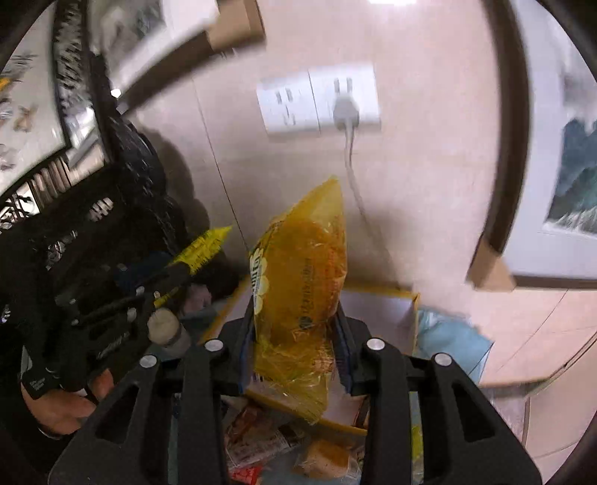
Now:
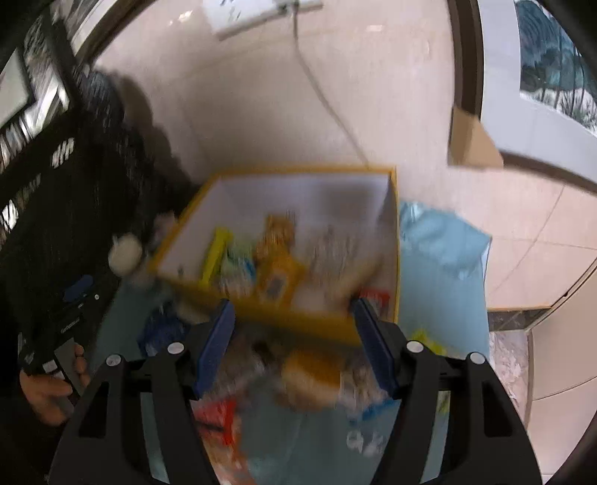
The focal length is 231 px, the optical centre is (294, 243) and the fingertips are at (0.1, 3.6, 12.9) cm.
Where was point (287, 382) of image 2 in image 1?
[306, 460]
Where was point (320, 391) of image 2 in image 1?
[332, 469]
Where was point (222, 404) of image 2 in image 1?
[250, 469]
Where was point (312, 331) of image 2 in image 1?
[331, 426]
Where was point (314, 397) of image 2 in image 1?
[326, 472]
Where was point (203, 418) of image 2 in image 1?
[233, 476]
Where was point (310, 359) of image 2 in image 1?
[327, 447]
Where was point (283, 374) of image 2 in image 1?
[306, 457]
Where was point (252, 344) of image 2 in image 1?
[278, 426]
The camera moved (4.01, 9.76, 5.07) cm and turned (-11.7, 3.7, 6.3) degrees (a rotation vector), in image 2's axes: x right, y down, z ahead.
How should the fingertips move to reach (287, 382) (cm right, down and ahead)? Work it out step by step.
Same point in image 1: (306, 460)
Lens distortion: too large to triangulate
Depth by eye ≈ 19.5 cm
Right of the camera ≈ -0.7 cm
Down from the camera ≈ 13.5 cm
From the fingertips = (right, down, depth) − fingertips = (-0.7, 13.5, 19.5) − (0.1, 3.6, 12.9) = (-0.8, 9.9, 6.6) cm
Between the fingers? no
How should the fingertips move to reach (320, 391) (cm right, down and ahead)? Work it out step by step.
Same point in image 1: (332, 469)
Lens distortion: too large to triangulate
Depth by eye ≈ 18.8 cm
Right of the camera ≈ 2.5 cm
Down from the camera ≈ 14.2 cm
From the fingertips = (right, down, depth) − fingertips = (2.5, 14.2, 18.8) − (0.1, 3.6, 12.9) = (2.4, 10.6, 5.9) cm
Between the fingers? no
